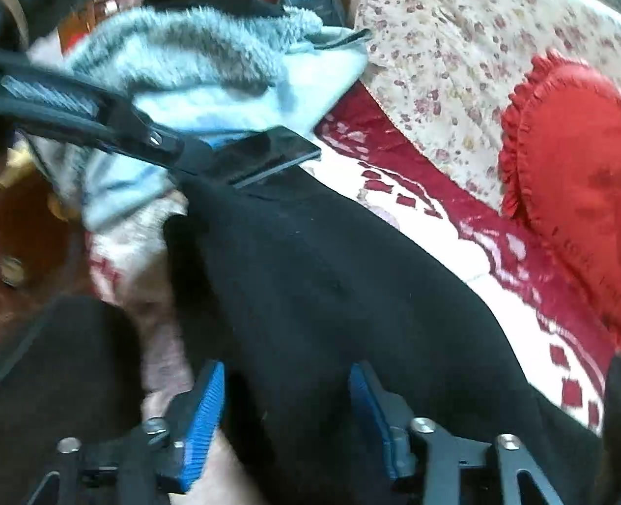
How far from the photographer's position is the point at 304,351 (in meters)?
0.129

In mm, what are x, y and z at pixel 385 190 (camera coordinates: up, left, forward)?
(63, -76, 293)

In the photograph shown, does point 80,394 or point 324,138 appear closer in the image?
point 80,394

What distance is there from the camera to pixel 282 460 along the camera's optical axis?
0.336ft

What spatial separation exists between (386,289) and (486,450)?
3.81 inches

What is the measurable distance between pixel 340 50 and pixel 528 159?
0.346 m

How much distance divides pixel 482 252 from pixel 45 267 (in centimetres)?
73.8

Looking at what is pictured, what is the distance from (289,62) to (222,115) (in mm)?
140

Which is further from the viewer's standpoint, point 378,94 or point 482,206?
point 378,94

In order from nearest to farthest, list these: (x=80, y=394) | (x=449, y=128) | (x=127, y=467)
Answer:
(x=127, y=467)
(x=80, y=394)
(x=449, y=128)

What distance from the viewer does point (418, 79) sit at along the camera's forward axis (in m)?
0.518

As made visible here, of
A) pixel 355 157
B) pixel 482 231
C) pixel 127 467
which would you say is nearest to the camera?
pixel 127 467

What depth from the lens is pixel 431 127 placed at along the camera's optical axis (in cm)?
49.6

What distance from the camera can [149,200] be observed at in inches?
10.51

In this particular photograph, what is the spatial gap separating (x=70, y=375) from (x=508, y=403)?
0.240 metres

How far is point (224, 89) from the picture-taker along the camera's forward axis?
1.051ft

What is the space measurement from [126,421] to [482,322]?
20.6 cm

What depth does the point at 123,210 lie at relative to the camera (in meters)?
0.257

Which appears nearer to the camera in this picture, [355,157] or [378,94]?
[355,157]

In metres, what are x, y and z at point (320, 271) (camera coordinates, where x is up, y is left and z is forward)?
(-0.010, -0.005, 0.158)

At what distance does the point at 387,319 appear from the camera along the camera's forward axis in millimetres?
141

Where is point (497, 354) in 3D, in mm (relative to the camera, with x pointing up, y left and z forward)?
(-46, -94, 123)

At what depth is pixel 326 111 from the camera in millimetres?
383
